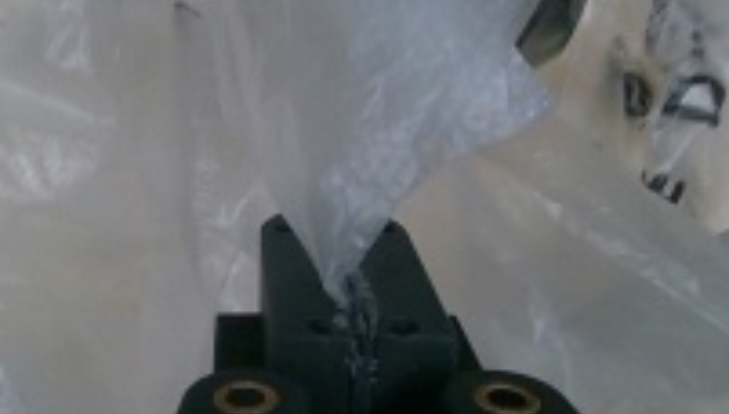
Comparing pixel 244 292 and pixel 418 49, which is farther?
pixel 244 292

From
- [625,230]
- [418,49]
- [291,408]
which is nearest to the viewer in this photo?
[291,408]

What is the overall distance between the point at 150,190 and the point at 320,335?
110 mm

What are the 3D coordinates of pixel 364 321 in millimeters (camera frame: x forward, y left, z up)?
(87, 0, -13)

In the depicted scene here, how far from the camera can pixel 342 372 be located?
3.20 inches

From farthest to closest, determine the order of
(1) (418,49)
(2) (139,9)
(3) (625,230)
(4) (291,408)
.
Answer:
(2) (139,9), (3) (625,230), (1) (418,49), (4) (291,408)

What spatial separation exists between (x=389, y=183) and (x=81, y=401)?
102mm

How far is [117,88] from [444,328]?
0.131 metres

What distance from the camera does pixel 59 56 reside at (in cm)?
18.9

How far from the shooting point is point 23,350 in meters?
0.169

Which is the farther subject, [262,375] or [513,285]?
[513,285]

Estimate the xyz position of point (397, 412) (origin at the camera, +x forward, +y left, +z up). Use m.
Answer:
(0.082, -0.003, -0.021)

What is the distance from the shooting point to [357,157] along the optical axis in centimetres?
10.5

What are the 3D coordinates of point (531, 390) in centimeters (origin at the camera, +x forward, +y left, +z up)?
(7.8, -1.6, -1.8)

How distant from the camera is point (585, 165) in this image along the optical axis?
0.564ft

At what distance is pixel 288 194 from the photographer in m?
0.113

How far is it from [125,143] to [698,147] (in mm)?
130

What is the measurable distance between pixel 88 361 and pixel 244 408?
111 mm

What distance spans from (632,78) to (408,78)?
3.99 inches

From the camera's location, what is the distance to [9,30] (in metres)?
0.191

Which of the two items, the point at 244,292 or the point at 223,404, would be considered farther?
the point at 244,292

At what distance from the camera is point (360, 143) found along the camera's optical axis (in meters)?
0.105

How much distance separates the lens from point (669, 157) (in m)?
0.181
